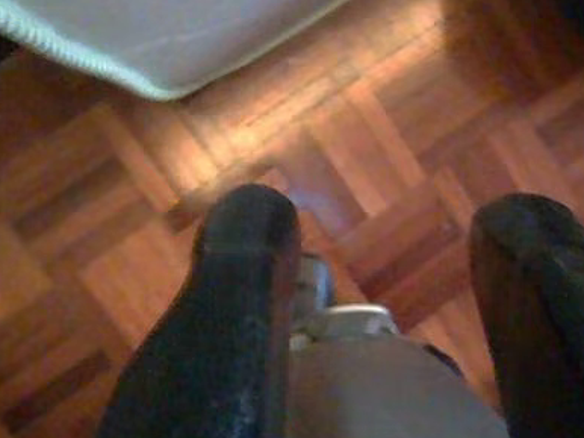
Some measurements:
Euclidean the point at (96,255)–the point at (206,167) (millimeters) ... 144
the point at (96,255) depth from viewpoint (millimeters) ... 644
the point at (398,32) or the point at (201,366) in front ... point at (201,366)
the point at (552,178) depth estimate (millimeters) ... 649
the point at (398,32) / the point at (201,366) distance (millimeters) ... 614
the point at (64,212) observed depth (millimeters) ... 641
